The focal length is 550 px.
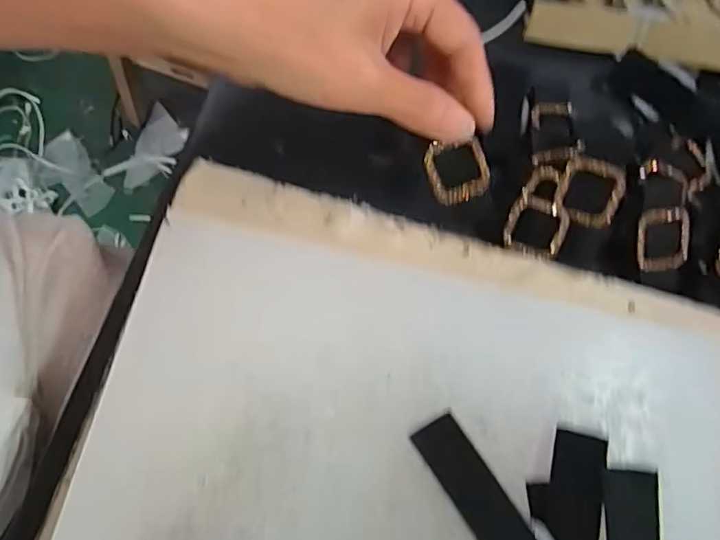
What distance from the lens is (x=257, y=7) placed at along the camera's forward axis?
21.2 cm

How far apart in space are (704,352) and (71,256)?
38.7 cm

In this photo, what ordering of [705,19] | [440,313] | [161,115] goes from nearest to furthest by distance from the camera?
1. [440,313]
2. [705,19]
3. [161,115]

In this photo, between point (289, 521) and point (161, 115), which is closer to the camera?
point (289, 521)

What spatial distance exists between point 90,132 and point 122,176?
119 mm

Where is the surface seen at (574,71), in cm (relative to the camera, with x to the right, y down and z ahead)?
(12.5, -11.5, 32.0)

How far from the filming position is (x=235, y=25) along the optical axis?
0.213 metres

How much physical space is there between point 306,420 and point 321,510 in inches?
1.36

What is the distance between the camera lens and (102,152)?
1089mm

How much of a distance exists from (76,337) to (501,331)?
0.901 ft

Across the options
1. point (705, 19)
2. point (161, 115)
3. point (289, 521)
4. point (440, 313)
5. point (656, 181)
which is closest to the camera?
point (289, 521)

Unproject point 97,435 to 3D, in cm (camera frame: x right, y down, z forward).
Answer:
(-11.1, 7.0, 23.3)

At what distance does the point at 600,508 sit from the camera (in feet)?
0.677

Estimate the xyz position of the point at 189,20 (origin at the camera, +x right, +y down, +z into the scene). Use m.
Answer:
(-0.067, -0.097, 0.215)

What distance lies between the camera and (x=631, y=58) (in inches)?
12.44

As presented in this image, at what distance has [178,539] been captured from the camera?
211 millimetres

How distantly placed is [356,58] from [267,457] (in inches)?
6.33

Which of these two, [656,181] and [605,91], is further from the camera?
[605,91]

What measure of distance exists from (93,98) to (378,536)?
1.138m

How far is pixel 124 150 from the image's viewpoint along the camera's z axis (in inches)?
42.88

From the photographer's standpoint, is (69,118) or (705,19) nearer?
(705,19)

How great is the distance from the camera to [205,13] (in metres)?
0.213

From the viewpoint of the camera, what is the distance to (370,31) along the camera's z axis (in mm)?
222
